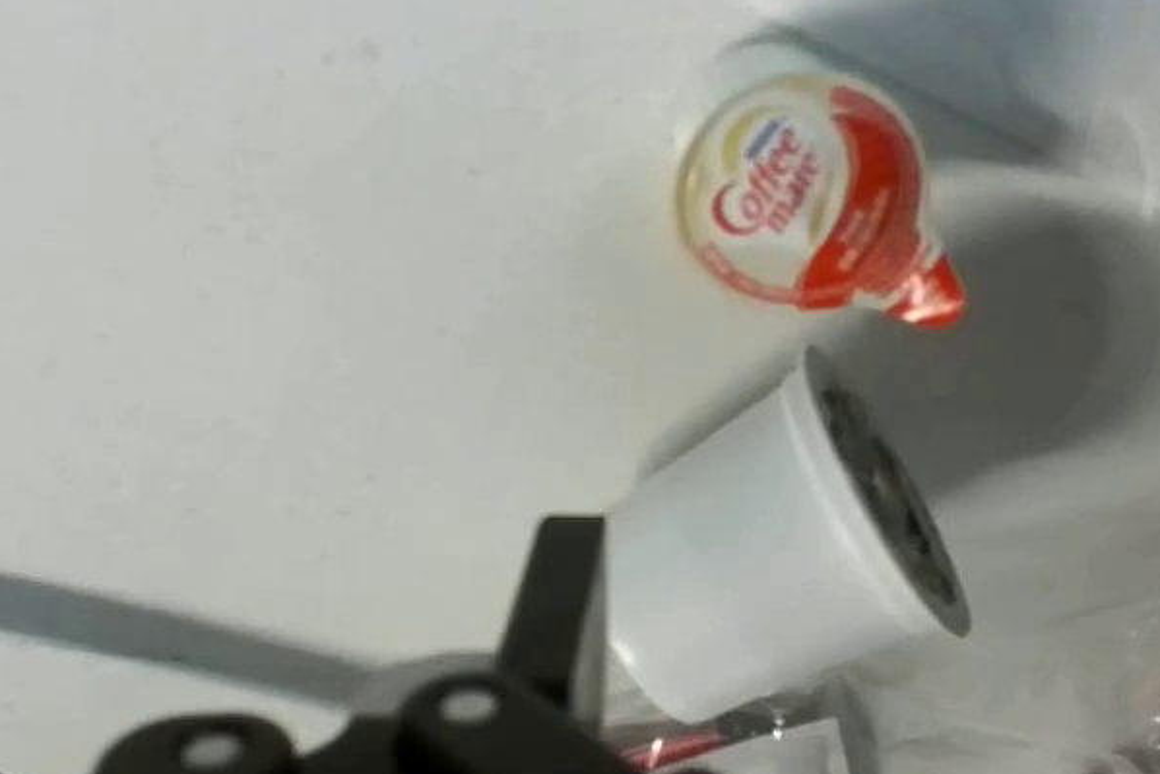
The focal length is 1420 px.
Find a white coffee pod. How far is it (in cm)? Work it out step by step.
Position in the image: (780, 573)
Opposite edges: (688, 450), (828, 669)
Span in the image = √((828 − 688)² + (669 − 450)²) = 260 px
Physical span ≈ 3.8 cm
Distance from the camera = focal length × physical span / span in the image = 1420 × 3.8 / 260 = 20.8 cm
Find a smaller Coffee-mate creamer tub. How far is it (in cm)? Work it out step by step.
Position in the image: (798, 185)
Opposite edges: (681, 160), (921, 193)
Span in the image = √((921 − 681)² + (193 − 160)²) = 242 px
Physical span ≈ 3.4 cm
Distance from the camera = focal length × physical span / span in the image = 1420 × 3.4 / 242 = 20.0 cm
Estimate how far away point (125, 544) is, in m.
0.226
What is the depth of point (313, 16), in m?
0.198
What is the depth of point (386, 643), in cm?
24.2
